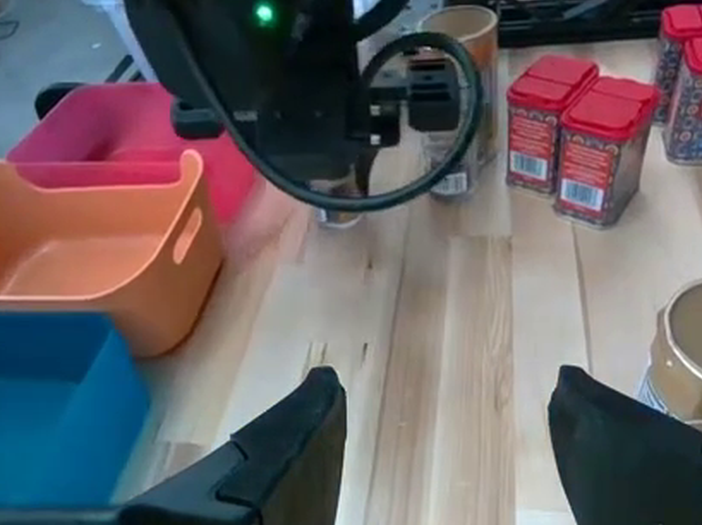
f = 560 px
Is a rightward sweep from the image centre the one that risks meeting the red pack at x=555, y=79? yes
Cutting the print down the middle and keeping only the right piece, would you still have most of the red pack? yes
